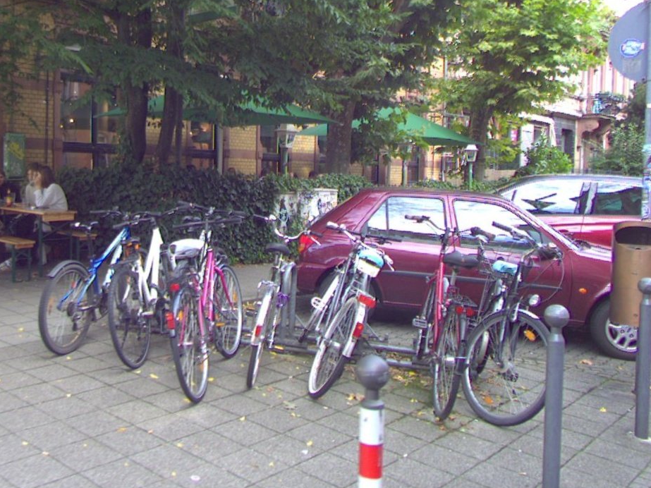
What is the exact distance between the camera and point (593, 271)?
22.5 ft

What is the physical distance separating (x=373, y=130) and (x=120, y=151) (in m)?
6.54

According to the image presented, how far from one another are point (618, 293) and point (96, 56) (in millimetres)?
5154

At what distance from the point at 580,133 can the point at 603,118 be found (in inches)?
91.3

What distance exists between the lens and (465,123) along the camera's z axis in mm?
20717

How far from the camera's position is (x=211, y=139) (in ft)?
52.8

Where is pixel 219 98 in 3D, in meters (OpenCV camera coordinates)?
(-1.35, -1.79, 8.80)

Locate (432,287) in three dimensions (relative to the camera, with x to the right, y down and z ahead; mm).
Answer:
(777, 312, 5656)

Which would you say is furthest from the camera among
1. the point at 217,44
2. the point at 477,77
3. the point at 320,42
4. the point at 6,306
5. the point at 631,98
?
the point at 631,98

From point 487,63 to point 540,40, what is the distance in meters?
2.28

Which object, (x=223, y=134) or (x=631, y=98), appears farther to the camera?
(x=631, y=98)

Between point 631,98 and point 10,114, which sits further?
point 631,98

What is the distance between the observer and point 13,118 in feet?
37.0

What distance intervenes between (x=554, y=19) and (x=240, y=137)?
783 centimetres

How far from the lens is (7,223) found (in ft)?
28.2

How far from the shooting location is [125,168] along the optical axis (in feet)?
31.1

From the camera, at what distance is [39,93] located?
1168 centimetres

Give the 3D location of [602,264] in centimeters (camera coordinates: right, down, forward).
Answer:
(237, 16, 682)

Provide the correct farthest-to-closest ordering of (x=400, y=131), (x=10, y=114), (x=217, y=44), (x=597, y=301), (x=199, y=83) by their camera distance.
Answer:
(x=400, y=131), (x=10, y=114), (x=217, y=44), (x=199, y=83), (x=597, y=301)

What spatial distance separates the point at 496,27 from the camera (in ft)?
59.3

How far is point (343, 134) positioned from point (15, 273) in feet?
27.2

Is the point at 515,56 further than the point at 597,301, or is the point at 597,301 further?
the point at 515,56

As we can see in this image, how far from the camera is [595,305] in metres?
7.10
